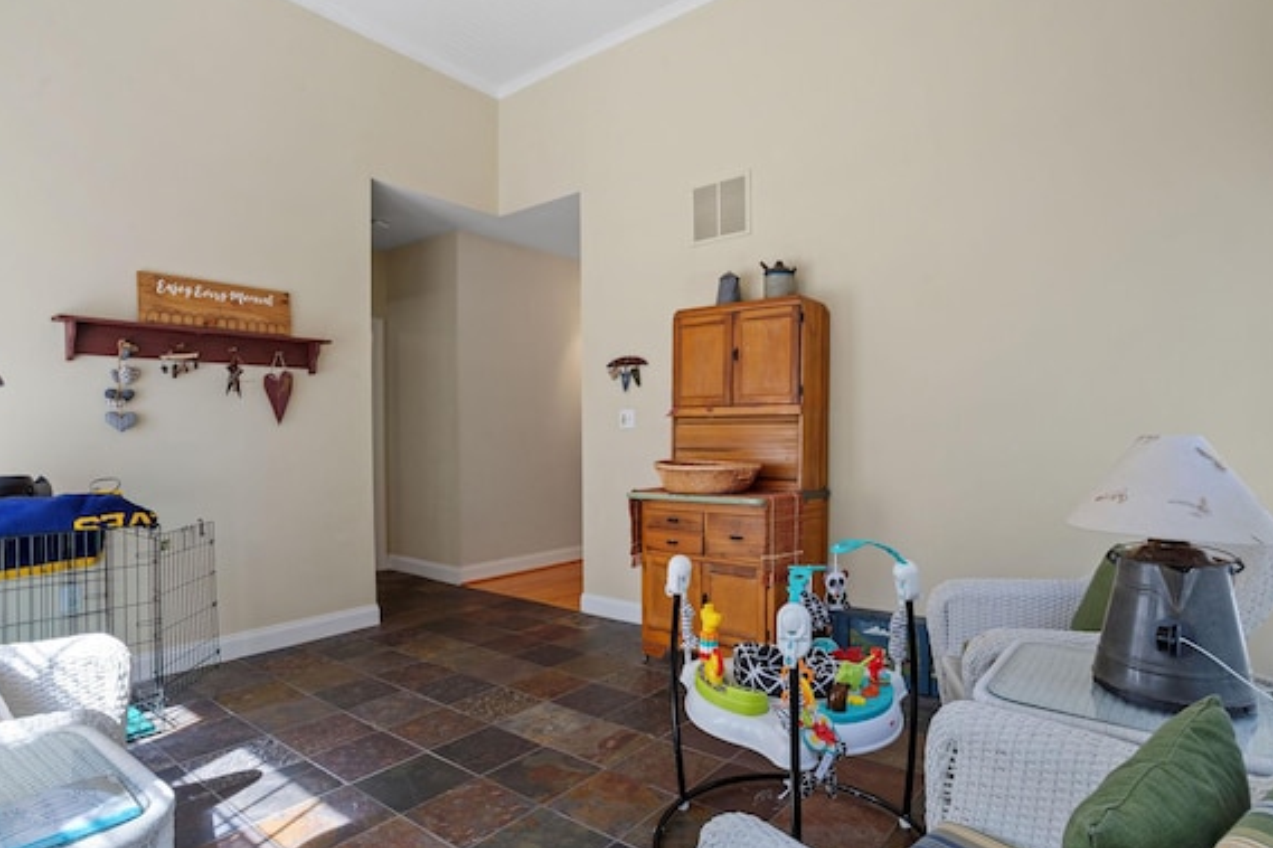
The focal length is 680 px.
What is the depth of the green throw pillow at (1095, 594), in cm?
218.9
